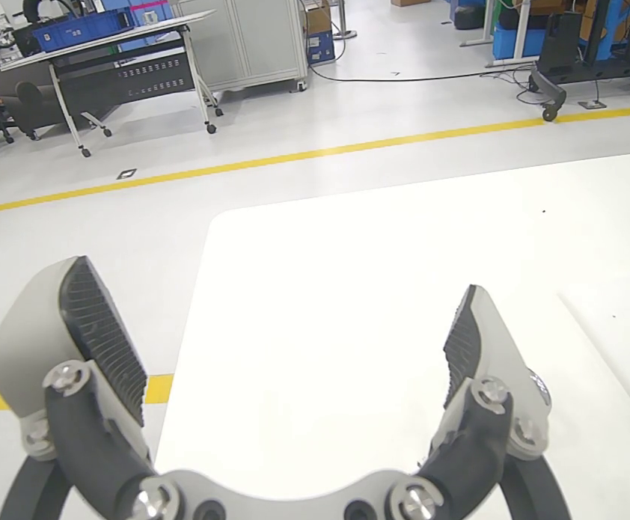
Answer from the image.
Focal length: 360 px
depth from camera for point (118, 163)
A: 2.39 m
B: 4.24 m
A

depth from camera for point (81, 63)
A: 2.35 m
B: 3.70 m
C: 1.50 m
A

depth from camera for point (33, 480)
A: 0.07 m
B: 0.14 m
A

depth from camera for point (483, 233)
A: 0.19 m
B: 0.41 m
B

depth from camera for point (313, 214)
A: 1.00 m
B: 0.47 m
B

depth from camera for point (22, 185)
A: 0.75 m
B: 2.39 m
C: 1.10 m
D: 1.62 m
B

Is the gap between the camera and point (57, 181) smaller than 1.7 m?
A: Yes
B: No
B

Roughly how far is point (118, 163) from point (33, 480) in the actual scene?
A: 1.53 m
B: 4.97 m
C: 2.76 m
C

